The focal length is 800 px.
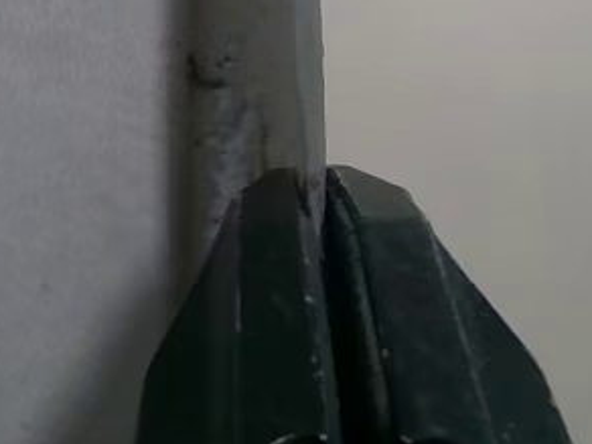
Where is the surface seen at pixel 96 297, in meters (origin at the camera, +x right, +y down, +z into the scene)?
(-0.023, 0.009, 0.092)

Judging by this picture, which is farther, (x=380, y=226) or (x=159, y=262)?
(x=159, y=262)

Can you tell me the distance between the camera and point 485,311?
0.233 feet

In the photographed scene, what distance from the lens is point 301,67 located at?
3.71 inches

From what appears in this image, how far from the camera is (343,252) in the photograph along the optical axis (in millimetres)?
76

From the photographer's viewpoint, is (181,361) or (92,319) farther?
(92,319)

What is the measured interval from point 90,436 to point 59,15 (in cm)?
5.0

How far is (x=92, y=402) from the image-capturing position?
0.288 feet

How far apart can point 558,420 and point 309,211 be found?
0.030 meters

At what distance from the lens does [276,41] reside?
0.096m

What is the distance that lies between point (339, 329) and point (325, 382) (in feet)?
0.037

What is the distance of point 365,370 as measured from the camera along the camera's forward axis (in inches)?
2.66

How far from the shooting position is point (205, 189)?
100 mm

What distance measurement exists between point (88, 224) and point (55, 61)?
2.1 cm

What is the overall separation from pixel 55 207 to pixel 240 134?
24 millimetres

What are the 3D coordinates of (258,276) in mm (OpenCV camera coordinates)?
(-3, 5, 72)

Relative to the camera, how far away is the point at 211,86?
102mm

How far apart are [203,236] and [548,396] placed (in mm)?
47

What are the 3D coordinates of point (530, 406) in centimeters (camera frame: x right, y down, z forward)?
(1.8, 1.4, 6.5)

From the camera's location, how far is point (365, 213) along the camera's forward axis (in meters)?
0.078
